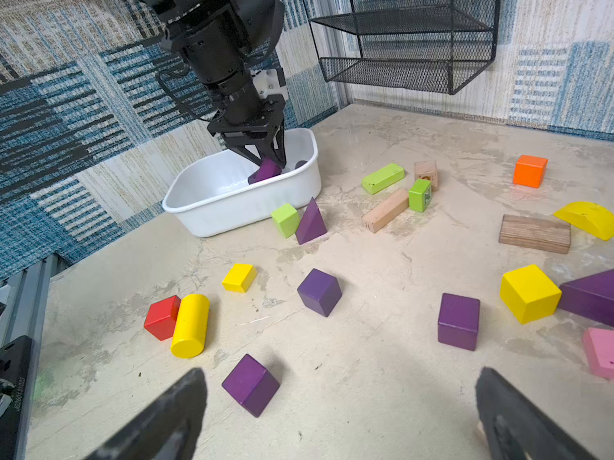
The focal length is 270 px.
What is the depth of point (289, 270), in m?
0.345
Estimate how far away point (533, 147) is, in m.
0.408
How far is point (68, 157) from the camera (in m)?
0.488
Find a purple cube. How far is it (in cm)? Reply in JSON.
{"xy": [250, 382], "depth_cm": 22.2}
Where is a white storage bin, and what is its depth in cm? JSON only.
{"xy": [212, 201], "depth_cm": 38.3}
